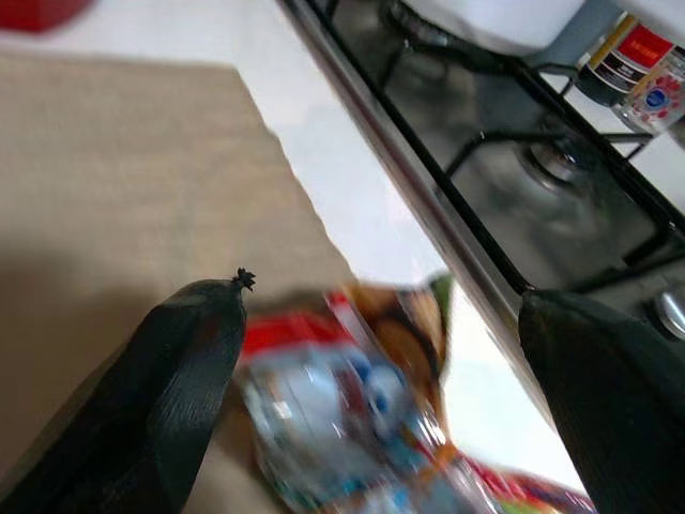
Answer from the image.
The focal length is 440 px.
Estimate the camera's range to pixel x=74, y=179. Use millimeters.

approx. 177 millimeters

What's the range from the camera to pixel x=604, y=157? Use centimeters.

approx. 37 centimeters

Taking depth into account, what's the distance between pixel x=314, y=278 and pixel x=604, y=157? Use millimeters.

approx. 311 millimeters

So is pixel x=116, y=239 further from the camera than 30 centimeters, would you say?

no

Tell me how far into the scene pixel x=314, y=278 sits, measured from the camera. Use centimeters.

approx. 20 centimeters

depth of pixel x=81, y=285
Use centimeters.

approx. 15 centimeters

